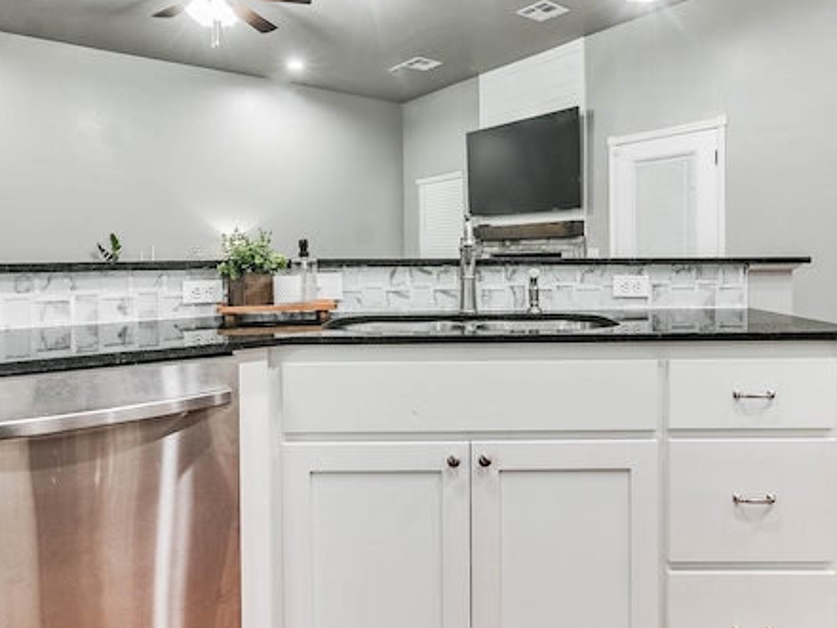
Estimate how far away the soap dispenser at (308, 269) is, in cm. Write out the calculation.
Endpoints: (305, 237), (311, 300)
Real size ≈ 17.7 cm
Size in pixels = √((311 − 305)² + (300 − 237)²) = 63 px
Focal length ≈ 600 px
Distance = focal length × real size ÷ size in pixels = 600 × 17.7 ÷ 63 = 168.6 cm
